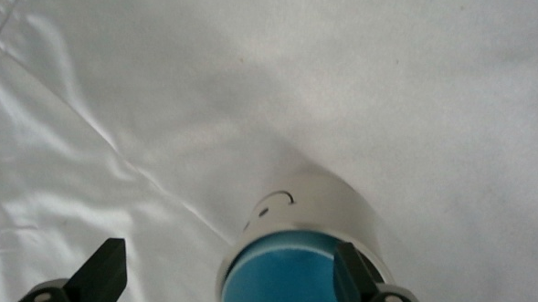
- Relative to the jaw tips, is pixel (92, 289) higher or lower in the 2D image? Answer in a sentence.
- Pixel (92, 289) is lower in the 2D image.
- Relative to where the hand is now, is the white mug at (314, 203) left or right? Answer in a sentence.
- To bring the tool in line with the white mug at (314, 203), nudge it right.
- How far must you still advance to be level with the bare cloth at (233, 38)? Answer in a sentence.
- Projected onto the approach axis, the distance from the fingertips to the bare cloth at (233, 38) comes to 0.091 meters.
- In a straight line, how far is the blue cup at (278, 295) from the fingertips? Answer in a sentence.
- From the fingertips, the distance to the blue cup at (278, 295) comes to 0.057 meters.
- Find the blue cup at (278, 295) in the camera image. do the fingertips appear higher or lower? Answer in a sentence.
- In the camera image, the fingertips appear higher than the blue cup at (278, 295).
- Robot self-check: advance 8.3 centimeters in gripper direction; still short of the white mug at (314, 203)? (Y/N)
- N
